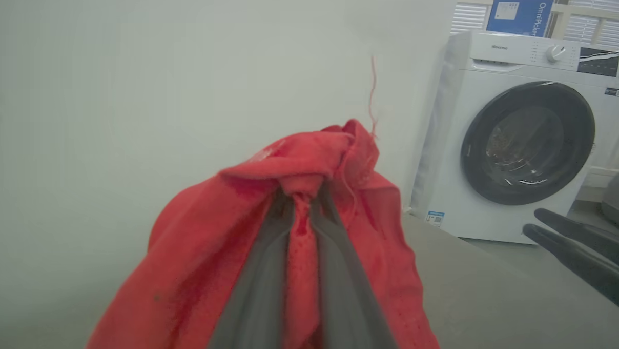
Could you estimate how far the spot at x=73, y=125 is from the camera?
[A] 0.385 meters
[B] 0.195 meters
[A]
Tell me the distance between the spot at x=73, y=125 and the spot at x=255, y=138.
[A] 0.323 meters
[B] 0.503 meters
[A]
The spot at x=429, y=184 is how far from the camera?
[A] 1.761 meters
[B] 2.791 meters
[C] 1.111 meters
[C]
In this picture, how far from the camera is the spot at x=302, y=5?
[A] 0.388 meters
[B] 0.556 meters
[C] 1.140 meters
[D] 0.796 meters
[B]
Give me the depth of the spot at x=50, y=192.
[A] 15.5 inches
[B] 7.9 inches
[A]
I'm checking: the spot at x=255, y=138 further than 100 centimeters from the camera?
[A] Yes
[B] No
[B]
